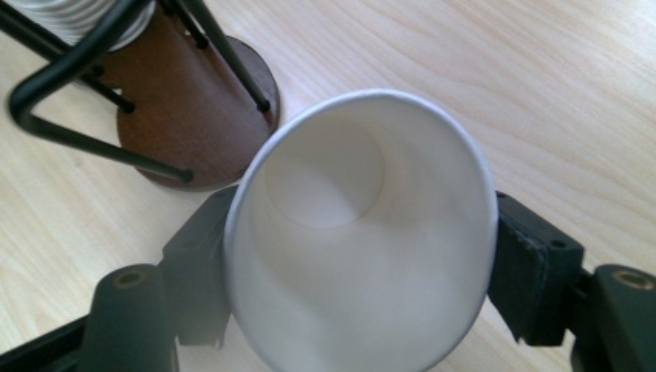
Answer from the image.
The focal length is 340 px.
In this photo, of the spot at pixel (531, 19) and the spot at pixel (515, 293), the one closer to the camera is the spot at pixel (515, 293).
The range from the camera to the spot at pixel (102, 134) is 22.7 cm.
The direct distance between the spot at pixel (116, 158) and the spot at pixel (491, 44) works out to 22.2 cm.
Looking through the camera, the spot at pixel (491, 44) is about 21.3 cm away.
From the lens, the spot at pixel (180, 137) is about 21.0 cm away.
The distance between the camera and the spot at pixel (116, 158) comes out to 14.3 cm.
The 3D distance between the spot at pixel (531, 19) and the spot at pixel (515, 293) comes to 21.2 cm.
